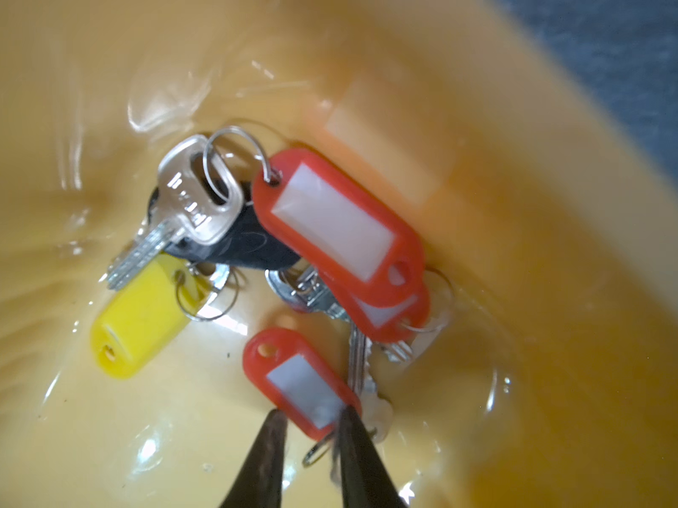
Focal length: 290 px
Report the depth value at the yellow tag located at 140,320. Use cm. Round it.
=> I'd say 9 cm.
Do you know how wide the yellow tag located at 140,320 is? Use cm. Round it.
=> Approximately 2 cm.
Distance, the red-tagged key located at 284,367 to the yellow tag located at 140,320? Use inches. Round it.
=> About 2 in apart.
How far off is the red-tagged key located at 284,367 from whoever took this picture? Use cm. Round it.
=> It's 9 cm away.
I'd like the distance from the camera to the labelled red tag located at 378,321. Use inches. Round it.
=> Maybe 3 in.
